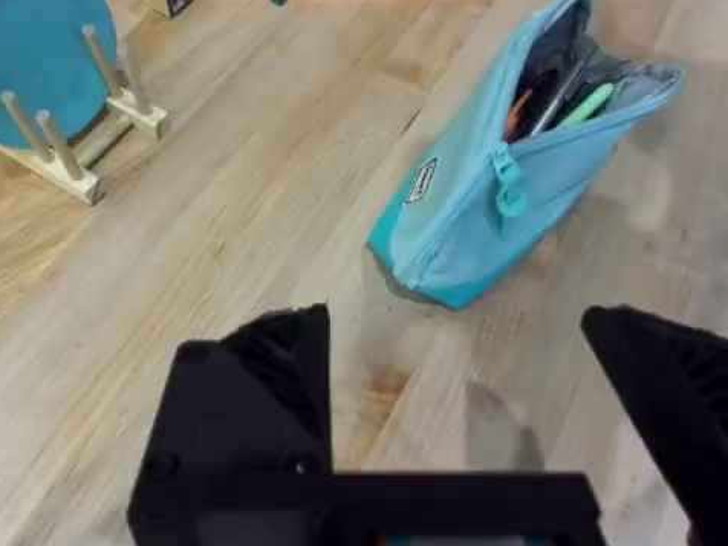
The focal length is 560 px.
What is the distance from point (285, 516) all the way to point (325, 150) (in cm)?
33.6

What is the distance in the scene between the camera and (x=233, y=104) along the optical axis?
41.2 cm

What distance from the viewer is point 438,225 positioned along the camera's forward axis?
0.305 meters

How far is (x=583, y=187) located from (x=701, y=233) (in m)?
0.114

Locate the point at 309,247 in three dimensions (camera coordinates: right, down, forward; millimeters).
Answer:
(-36, -17, 368)

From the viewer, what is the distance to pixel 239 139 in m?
0.398

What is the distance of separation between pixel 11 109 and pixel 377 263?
0.235m

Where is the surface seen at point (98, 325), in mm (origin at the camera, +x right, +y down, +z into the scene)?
(-160, 31, 327)

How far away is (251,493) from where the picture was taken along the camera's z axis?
9.7 cm

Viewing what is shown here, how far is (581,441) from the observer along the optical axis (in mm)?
334

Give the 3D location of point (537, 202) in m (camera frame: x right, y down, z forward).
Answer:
(0.103, -0.042, 0.340)

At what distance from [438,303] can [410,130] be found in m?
0.140

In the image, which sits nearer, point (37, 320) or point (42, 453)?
point (42, 453)

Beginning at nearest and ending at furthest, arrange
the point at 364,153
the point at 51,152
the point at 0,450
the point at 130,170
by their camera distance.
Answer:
the point at 0,450 < the point at 51,152 < the point at 130,170 < the point at 364,153

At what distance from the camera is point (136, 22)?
0.436 m

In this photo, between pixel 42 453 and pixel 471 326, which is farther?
pixel 471 326

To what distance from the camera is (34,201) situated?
0.357 metres

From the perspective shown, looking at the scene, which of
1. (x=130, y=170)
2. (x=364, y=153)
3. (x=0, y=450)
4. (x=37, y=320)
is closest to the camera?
(x=0, y=450)

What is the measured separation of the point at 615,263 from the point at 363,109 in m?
0.211

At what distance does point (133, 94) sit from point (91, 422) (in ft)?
0.692

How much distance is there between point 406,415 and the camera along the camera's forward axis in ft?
1.075

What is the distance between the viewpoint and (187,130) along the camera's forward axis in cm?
39.6

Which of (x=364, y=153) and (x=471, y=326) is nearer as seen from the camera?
(x=471, y=326)
